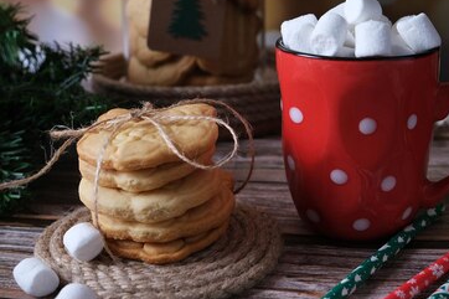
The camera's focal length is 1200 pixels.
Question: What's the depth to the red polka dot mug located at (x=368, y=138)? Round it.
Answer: 58 centimetres

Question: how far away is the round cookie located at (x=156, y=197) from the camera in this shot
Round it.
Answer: 56 centimetres

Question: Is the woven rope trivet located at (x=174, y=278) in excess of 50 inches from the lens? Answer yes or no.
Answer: no

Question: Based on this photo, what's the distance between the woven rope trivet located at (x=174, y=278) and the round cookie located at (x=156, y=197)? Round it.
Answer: 4 centimetres

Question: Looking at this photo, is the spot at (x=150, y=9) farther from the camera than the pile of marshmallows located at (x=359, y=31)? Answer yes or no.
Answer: yes

